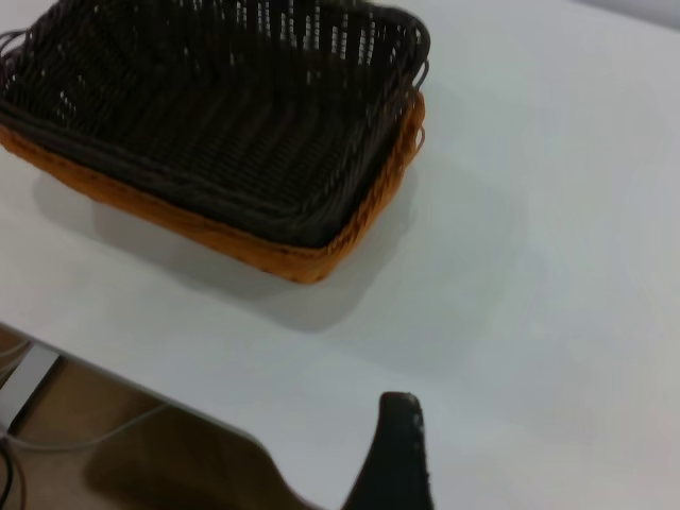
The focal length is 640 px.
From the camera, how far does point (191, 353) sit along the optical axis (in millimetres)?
497

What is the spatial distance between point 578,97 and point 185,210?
401mm

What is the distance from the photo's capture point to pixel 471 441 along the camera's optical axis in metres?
0.46

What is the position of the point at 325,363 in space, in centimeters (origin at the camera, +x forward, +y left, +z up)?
(49.1, 0.7, -7.9)

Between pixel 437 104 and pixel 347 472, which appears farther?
pixel 437 104

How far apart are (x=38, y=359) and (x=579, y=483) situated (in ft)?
3.44

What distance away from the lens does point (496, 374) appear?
1.594 feet

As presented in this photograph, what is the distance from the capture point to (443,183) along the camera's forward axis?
1.893 feet

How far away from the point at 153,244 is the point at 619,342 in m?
0.38

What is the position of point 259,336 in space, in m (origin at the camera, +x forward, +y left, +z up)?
(0.503, 0.058, -0.059)

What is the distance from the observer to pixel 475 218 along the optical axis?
1.829 ft

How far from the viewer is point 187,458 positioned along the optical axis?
1128 mm

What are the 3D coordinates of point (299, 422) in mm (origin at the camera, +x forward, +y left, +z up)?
(469, 26, -117)

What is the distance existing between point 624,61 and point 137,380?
55.3cm

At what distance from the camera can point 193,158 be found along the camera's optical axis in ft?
1.85

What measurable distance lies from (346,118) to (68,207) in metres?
0.26

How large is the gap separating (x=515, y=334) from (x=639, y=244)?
0.14 metres

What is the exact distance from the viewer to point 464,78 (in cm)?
64.2

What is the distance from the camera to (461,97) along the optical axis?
0.63m
